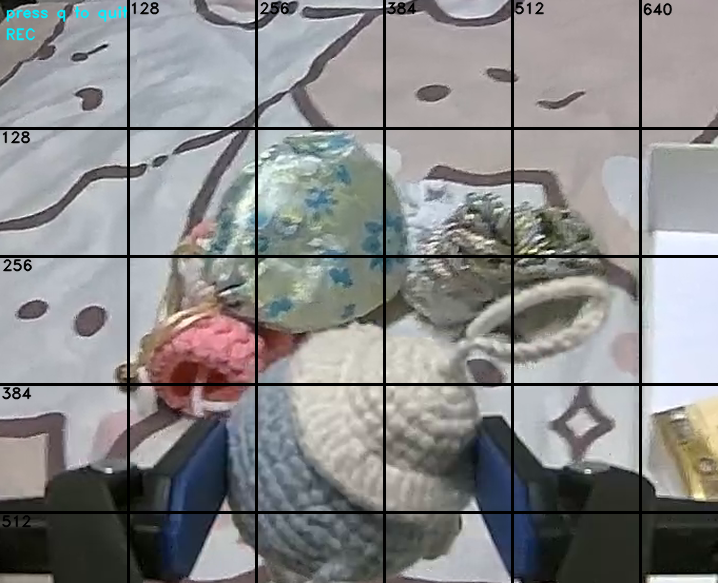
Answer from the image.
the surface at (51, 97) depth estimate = 59 centimetres
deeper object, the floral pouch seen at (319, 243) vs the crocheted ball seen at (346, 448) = The floral pouch
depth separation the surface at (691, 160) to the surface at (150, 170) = 15 centimetres
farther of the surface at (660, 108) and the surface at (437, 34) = The surface at (437, 34)
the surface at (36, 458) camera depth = 34 centimetres
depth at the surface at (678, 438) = 27 centimetres
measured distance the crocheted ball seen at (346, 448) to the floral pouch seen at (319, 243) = 23 centimetres
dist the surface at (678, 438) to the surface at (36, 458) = 28 centimetres
